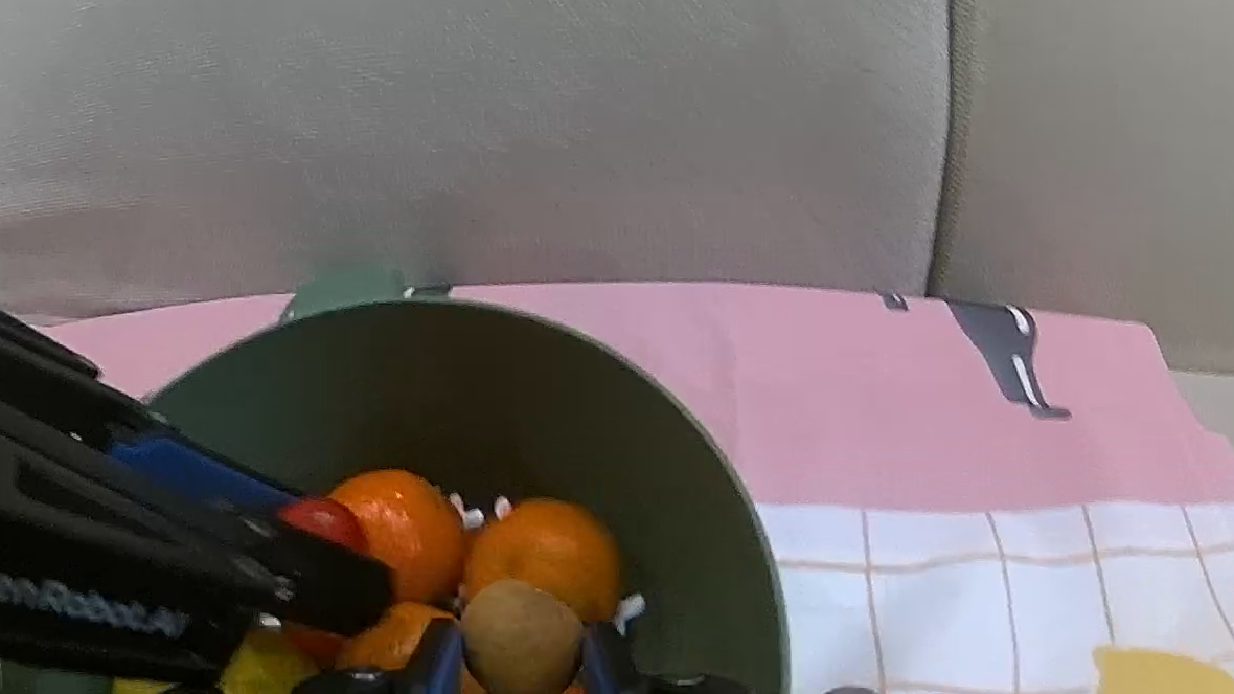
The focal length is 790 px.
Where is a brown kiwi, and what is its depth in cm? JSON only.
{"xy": [522, 637], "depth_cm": 14.0}
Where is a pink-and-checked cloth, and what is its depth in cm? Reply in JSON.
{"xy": [1008, 567], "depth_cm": 21.9}
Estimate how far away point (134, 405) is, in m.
0.158
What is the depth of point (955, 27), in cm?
26.3
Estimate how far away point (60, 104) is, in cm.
34.3
